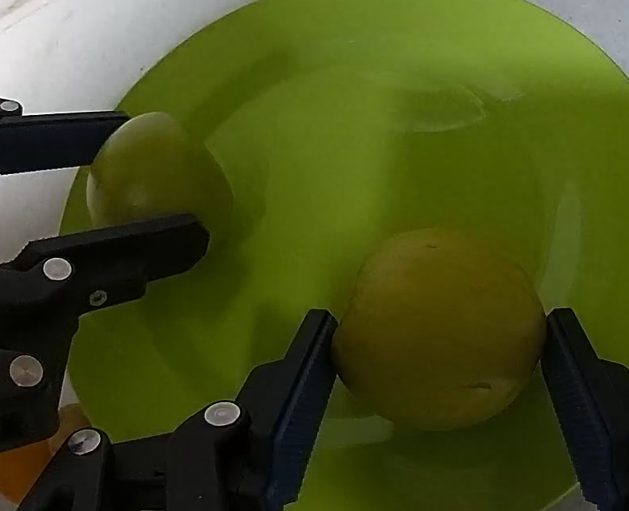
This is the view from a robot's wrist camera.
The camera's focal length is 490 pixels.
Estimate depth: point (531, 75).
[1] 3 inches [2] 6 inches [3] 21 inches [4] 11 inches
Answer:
2
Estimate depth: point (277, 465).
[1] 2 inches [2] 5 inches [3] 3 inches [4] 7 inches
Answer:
3
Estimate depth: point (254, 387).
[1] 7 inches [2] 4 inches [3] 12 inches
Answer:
2
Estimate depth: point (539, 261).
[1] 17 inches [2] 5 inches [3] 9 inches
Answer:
2
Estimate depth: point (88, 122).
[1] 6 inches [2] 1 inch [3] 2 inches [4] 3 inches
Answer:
1
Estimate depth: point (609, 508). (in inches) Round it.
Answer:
2 inches
